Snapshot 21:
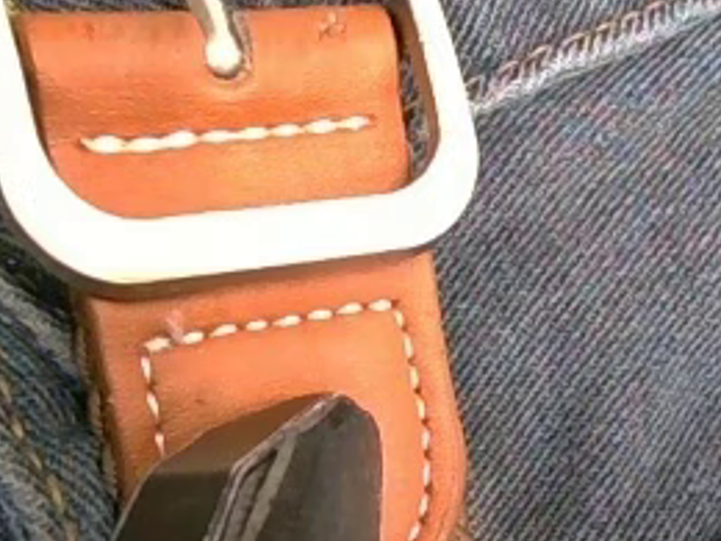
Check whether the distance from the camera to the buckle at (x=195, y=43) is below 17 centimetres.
yes
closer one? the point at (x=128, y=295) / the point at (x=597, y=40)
point at (x=128, y=295)
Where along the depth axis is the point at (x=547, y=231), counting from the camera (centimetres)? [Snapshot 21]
12.1
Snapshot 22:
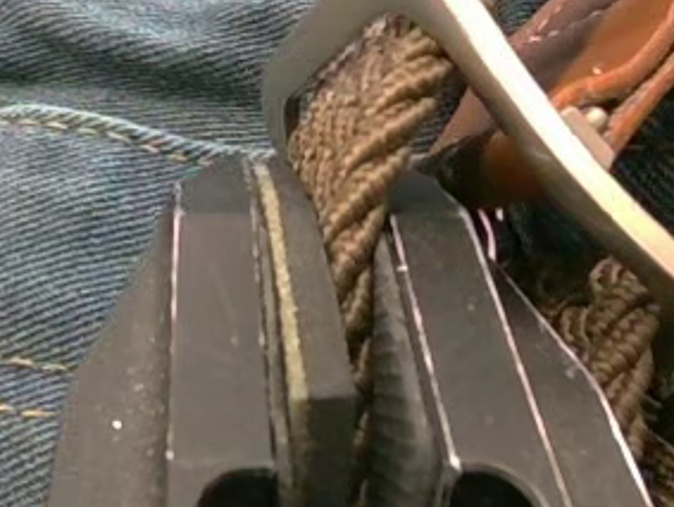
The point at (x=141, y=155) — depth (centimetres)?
12.1
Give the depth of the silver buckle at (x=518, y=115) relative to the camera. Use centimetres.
6.6
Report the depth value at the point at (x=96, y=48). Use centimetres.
13.2
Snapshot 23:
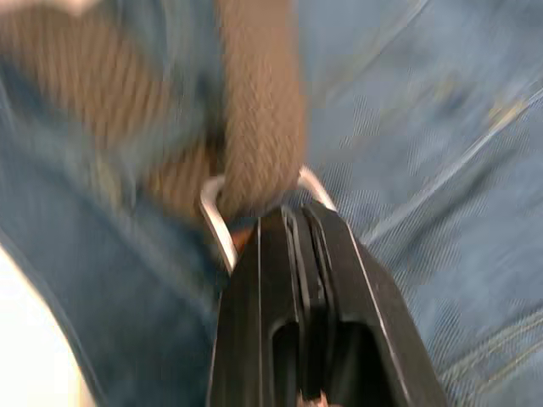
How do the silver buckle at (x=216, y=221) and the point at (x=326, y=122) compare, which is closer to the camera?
silver buckle at (x=216, y=221)
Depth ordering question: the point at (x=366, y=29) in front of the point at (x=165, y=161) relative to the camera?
no
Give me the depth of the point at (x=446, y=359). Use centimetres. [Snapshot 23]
11.0
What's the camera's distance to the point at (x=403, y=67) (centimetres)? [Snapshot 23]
17.4
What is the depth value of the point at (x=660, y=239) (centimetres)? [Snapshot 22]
7.1
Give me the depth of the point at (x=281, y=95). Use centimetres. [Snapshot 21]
11.0
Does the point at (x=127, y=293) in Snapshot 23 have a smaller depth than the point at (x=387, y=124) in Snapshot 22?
no
